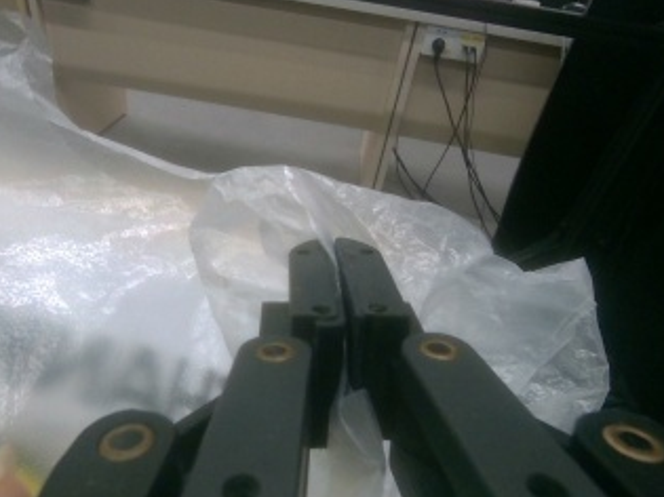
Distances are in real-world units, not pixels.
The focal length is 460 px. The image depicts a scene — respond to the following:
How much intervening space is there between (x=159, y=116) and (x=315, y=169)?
837 millimetres

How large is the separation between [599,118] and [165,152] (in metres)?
1.556

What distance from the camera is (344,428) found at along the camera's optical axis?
0.076 metres

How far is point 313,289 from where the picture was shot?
0.089 meters

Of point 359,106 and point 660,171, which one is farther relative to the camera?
point 359,106

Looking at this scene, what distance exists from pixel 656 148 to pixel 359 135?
1.560 m

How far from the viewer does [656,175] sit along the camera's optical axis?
103.0 cm

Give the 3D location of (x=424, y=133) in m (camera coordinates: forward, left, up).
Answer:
(1.555, -0.304, 0.382)

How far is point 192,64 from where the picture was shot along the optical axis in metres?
1.446

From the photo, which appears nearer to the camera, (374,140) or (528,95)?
(528,95)

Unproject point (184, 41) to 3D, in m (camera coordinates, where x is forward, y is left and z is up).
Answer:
(1.401, 0.465, 0.655)

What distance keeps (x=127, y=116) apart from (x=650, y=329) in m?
2.132

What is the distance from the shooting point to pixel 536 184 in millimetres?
1220

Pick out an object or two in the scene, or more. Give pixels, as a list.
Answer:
- pinched film (308, 215)

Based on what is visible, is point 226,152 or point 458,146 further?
point 226,152

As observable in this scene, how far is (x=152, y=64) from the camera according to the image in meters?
1.449

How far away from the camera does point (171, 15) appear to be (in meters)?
1.352

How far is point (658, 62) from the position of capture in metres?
0.963
